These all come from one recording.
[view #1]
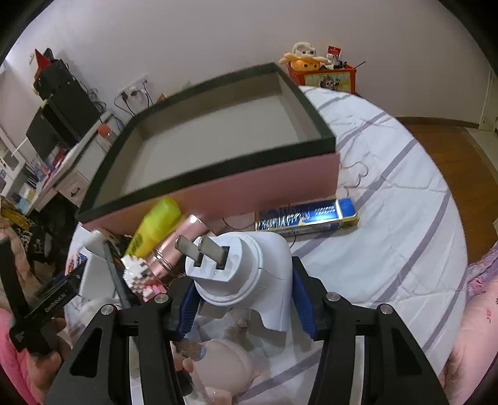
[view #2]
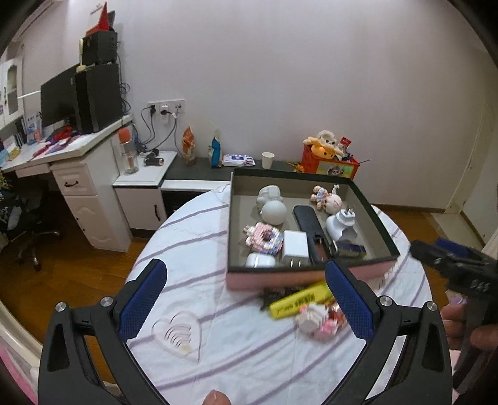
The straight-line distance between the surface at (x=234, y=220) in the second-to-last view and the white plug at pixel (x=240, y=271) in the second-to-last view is 3.7 in.
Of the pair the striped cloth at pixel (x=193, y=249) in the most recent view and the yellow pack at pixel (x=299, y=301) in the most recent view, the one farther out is the striped cloth.
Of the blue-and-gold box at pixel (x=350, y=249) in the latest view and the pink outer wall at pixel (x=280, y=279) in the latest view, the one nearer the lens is the pink outer wall.
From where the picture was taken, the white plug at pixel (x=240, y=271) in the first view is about 3.0 in away.
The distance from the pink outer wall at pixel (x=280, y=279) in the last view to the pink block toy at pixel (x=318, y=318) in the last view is 2.8 in.
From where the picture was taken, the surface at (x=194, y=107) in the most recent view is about 40.6 in away.
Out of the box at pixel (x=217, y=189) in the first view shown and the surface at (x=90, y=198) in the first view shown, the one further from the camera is the surface at (x=90, y=198) in the first view shown.
